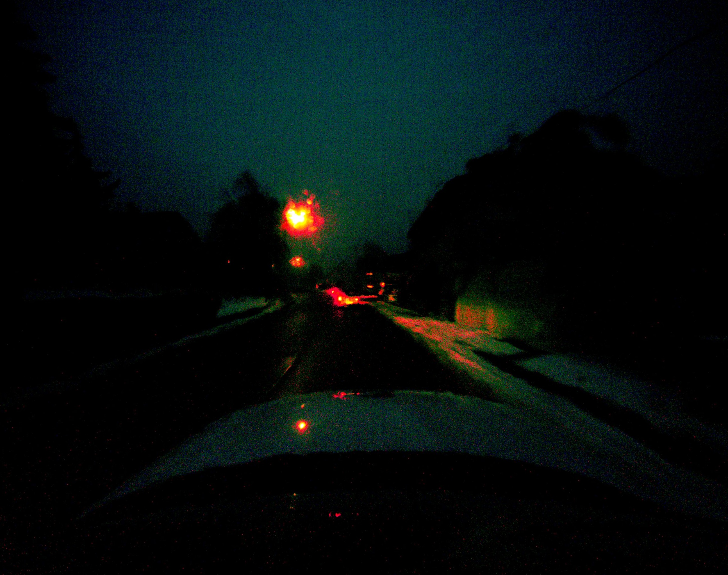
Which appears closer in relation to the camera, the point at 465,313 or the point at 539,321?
the point at 539,321

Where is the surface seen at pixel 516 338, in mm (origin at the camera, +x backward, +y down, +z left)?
(-7387, 1416, -3997)

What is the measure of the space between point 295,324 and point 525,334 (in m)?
8.77

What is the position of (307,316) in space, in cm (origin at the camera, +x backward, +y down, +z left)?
(-1462, 162, 332)

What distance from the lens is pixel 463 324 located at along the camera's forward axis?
10.5 m

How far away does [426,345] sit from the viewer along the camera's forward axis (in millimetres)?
6912

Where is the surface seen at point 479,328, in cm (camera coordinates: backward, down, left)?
(-900, 139, -366)

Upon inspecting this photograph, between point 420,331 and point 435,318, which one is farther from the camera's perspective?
point 435,318

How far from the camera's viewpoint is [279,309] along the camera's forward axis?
18677 millimetres

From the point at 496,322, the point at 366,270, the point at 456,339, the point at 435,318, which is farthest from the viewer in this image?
the point at 366,270

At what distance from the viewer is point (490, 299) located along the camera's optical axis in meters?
8.63

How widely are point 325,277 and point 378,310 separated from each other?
5728 cm

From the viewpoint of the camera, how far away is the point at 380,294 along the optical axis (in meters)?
29.7

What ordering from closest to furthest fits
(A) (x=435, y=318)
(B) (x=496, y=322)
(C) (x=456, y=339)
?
1. (C) (x=456, y=339)
2. (B) (x=496, y=322)
3. (A) (x=435, y=318)

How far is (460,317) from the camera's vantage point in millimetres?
11177

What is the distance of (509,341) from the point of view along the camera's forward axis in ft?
23.0

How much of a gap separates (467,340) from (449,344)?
0.91m

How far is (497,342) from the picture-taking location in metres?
7.09

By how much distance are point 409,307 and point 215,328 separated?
11480mm

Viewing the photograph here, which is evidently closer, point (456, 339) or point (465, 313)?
point (456, 339)

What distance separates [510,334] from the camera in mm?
7704

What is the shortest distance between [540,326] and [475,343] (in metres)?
1.54

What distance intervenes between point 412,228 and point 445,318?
1281 cm
